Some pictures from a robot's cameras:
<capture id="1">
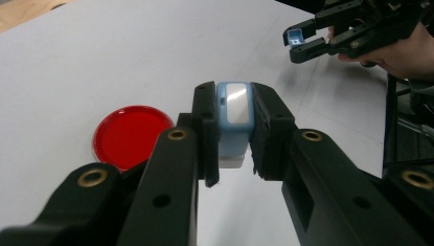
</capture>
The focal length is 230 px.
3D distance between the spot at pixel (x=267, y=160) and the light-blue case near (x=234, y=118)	2.3 cm
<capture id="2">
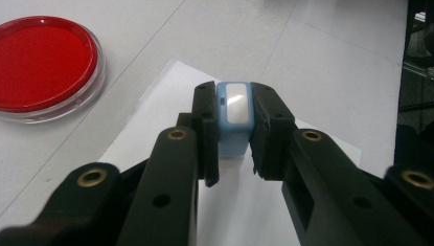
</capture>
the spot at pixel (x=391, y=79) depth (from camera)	19.1 cm
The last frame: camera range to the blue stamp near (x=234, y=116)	9.9 cm
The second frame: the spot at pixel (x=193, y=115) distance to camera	8.8 cm
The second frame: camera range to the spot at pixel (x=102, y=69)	15.3 cm
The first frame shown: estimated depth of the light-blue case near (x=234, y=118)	9.9 cm
